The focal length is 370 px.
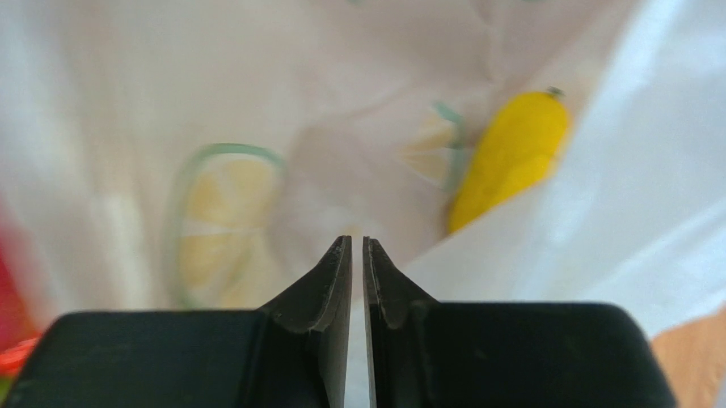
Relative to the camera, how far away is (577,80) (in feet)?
0.862

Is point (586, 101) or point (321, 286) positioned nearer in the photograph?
point (321, 286)

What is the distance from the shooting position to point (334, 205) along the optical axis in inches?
9.46

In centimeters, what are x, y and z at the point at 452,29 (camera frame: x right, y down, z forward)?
(6.0, -10.9, 22.8)

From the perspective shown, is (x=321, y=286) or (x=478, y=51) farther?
(x=478, y=51)

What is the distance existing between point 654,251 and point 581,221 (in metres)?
0.092

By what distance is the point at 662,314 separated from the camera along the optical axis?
0.350 metres

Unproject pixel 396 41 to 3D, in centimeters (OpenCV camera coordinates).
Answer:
(2.3, -9.9, 22.4)

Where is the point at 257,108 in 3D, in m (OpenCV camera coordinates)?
(-0.057, -0.054, 0.209)

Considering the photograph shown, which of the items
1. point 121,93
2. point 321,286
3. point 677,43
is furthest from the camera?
point 677,43

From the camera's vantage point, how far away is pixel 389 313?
0.073 m

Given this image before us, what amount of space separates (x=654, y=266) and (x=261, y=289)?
0.346 meters

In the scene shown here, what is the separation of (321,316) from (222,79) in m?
0.173

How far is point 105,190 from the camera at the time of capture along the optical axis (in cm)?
19.7

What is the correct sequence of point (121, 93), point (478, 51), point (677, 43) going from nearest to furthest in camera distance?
point (121, 93), point (478, 51), point (677, 43)

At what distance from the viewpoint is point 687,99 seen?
28.7 cm

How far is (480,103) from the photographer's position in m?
0.244

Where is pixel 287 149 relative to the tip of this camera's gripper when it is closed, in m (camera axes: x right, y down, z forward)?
(-0.042, -0.049, 0.071)

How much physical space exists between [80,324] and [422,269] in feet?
0.770

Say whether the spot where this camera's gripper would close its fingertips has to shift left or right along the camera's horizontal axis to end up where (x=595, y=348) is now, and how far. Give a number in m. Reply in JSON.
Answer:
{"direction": "right", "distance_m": 0.021}

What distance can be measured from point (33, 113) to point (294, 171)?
0.137 metres

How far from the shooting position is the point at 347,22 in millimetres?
213

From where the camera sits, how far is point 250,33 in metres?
0.199

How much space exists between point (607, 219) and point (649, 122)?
8.3 cm

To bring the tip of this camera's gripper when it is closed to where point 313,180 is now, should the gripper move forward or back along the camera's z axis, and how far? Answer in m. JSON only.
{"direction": "forward", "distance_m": 0.082}

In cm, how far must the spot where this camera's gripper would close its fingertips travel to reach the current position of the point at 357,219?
9.8

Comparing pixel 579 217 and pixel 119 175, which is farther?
pixel 579 217
